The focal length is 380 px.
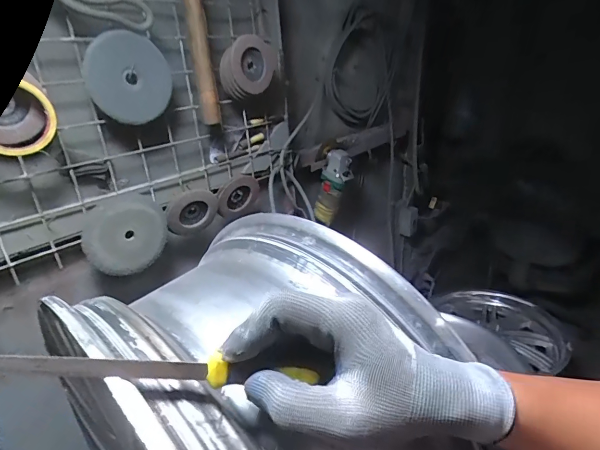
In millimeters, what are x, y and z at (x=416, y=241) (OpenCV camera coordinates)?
(423, 58, 1382)

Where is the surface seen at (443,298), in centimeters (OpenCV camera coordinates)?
(52.7, 27.2, 140.3)

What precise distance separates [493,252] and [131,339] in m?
1.711

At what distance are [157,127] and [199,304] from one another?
13.84 inches

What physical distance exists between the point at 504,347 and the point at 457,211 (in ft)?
2.215

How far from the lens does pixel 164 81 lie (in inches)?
22.08

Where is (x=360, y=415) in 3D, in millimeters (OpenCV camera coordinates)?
(33, 103, 206)

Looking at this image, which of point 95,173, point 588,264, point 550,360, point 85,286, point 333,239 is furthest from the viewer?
point 588,264

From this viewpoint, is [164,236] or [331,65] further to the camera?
[331,65]

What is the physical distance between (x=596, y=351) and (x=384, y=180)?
54.19 inches

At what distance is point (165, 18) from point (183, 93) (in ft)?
0.359

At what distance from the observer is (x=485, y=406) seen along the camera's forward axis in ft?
0.765

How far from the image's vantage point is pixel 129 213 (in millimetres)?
576

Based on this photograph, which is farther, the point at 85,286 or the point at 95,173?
the point at 85,286

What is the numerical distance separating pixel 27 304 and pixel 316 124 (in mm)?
748

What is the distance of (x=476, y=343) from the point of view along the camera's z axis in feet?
3.330

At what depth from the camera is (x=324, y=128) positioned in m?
1.033

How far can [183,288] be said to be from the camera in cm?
38.3

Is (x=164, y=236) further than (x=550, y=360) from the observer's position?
No

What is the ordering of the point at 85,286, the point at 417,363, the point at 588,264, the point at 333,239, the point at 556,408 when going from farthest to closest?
the point at 588,264 > the point at 85,286 > the point at 333,239 > the point at 556,408 > the point at 417,363

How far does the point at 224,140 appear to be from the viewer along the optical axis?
0.683m

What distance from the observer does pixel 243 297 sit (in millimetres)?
348

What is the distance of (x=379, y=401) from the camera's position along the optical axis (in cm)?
21.0
